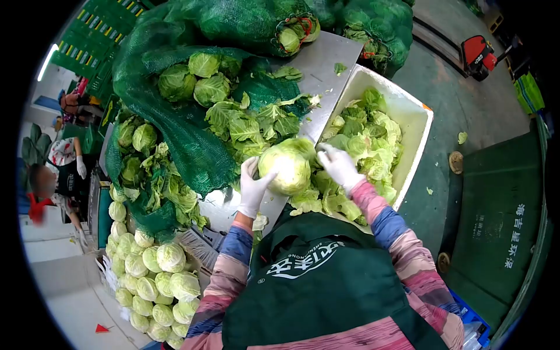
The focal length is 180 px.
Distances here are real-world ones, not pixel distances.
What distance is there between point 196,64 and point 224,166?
35.7cm

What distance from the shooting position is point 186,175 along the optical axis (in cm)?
48.4

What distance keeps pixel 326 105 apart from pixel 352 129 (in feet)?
0.508

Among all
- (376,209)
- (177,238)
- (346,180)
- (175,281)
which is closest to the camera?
(376,209)

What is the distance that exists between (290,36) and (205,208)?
0.695m

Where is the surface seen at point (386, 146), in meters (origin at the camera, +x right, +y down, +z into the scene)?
(0.436, -0.139, 0.691)

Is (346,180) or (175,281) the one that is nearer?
(346,180)

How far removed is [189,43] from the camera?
1.458ft

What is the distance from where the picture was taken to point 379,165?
25.87 inches

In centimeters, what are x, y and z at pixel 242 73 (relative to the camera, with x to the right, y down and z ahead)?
(-18.3, -42.6, 62.4)

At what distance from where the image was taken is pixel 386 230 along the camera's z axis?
12.93 inches

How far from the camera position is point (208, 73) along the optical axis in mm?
484

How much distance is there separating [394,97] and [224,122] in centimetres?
76.9

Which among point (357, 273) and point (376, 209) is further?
point (376, 209)

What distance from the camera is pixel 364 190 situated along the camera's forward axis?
0.380m

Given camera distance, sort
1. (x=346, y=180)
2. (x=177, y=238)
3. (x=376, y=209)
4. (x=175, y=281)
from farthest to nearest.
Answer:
(x=177, y=238)
(x=175, y=281)
(x=346, y=180)
(x=376, y=209)

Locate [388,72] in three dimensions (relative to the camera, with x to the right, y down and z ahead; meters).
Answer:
(0.615, -0.642, 0.814)

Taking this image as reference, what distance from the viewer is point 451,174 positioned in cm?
111.9

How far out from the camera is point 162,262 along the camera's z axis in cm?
50.2

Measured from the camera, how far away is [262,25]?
39.6 cm

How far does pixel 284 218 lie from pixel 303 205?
79 millimetres

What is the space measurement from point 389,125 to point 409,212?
0.891m

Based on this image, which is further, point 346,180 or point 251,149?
point 251,149
